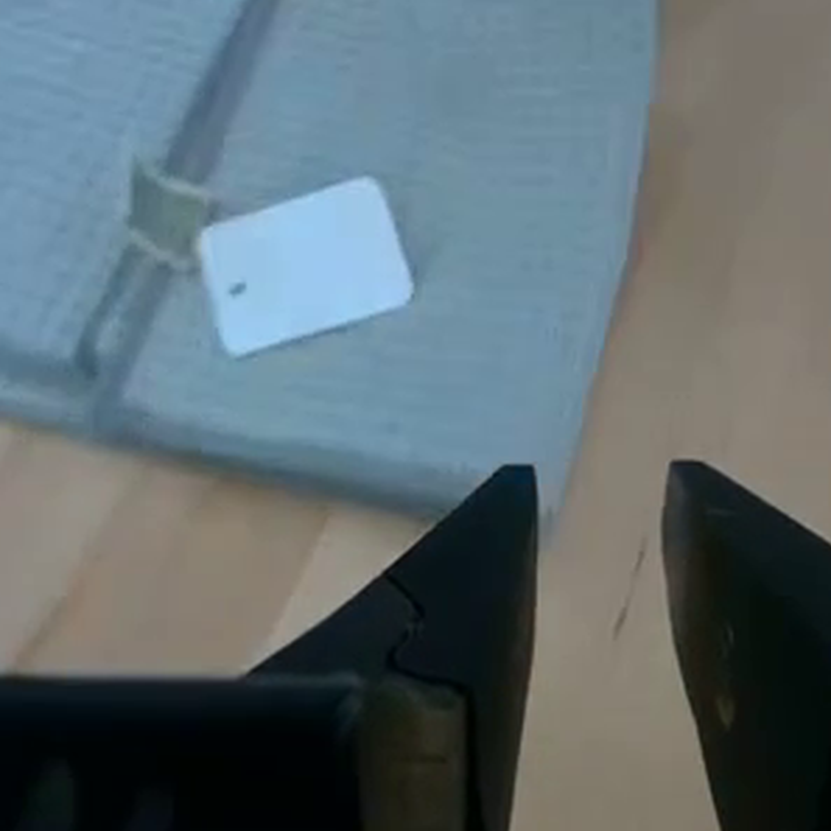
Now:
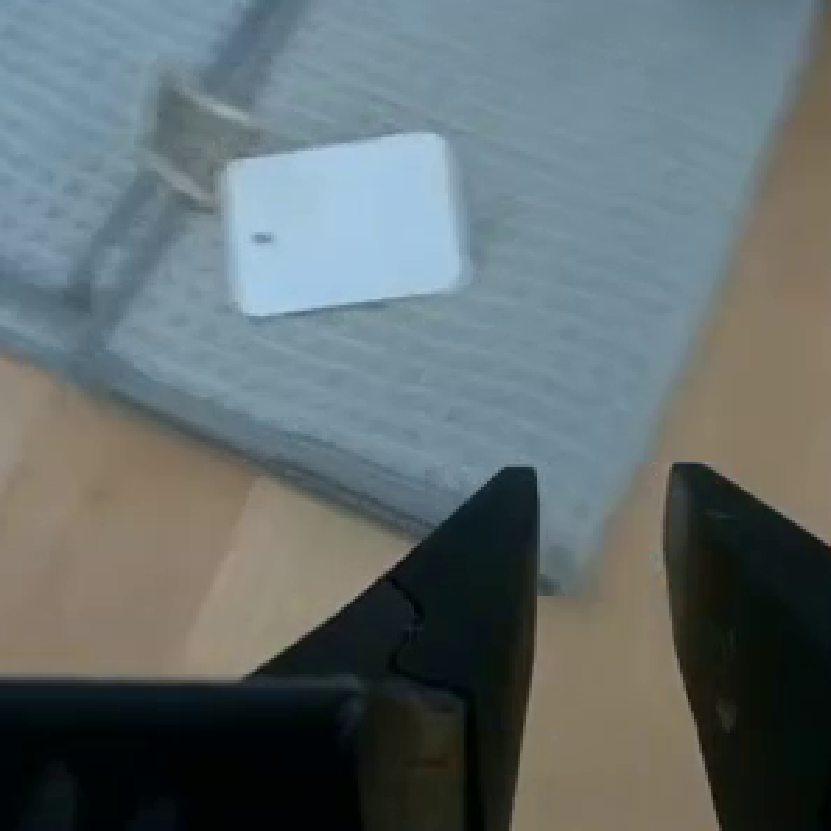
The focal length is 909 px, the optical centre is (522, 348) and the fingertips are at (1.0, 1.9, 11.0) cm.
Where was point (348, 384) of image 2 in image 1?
[328, 397]
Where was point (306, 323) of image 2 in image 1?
[284, 352]
